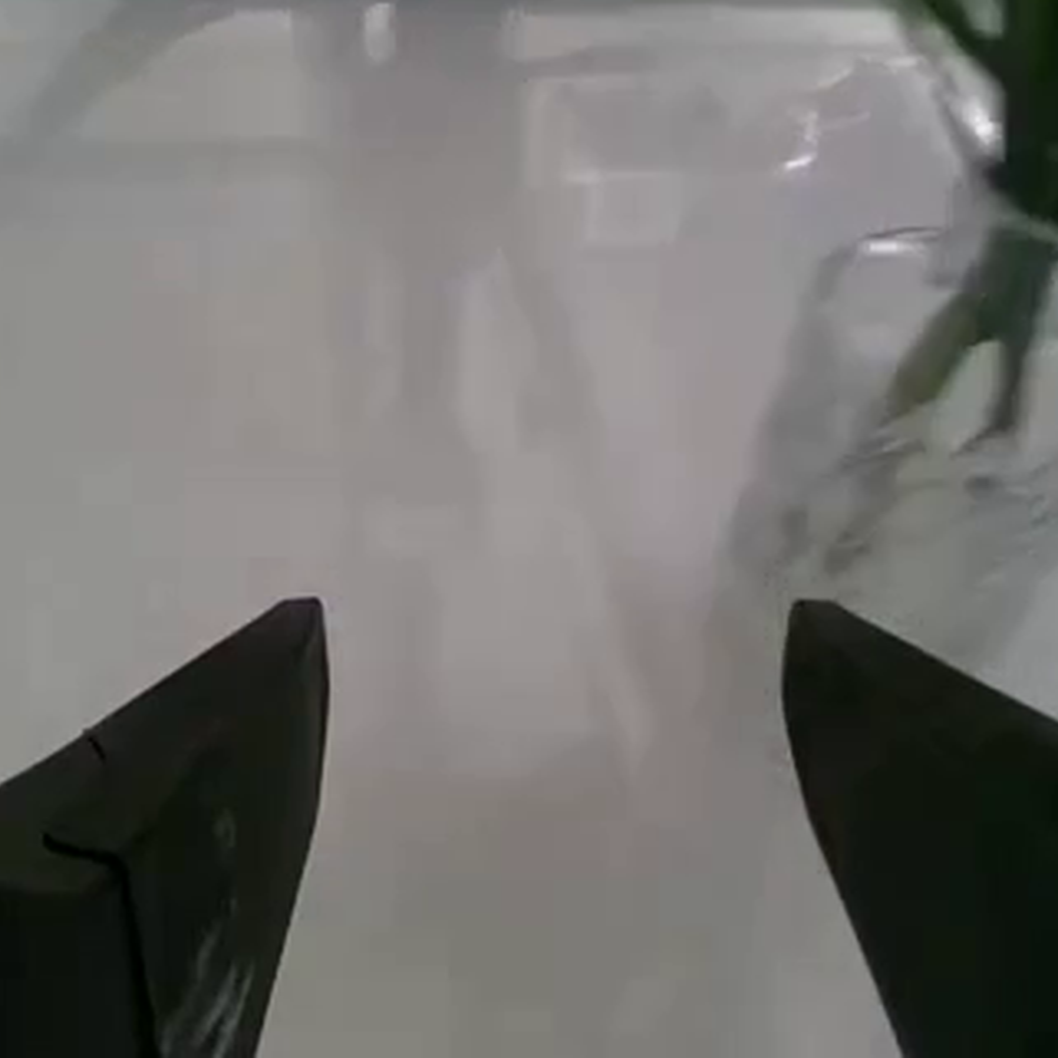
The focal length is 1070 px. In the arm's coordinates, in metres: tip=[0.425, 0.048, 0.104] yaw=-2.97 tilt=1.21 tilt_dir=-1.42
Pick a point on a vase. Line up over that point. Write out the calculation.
Vase: at (970, 387)
Going straight down, the gripper lands at: (501, 1041)
Gap right in the picture ≈ 0.077 m
Gap up in the picture ≈ 0.074 m
Picture right, in the arm's axes = (cos(yaw), sin(yaw)) = (cos(-2.97), sin(-2.97)) = (-0.985, -0.171)
Picture up, in the arm's axes = (-sin(yaw), cos(yaw)) = (0.171, -0.985)
Move = gap right * picture right + gap up * picture up = 0.077 * (-0.985, -0.171) + 0.074 * (0.171, -0.985) = (-0.063, -0.086) m
Target = tip + move = (0.425, 0.048) + (-0.063, -0.086) = (0.362, -0.038) m
Distance to move = sqrt((-0.063)^2 + (-0.086)^2) = 0.107 m
Already lined up (within 0.02 m)? 0.107 >= 0.02, so no
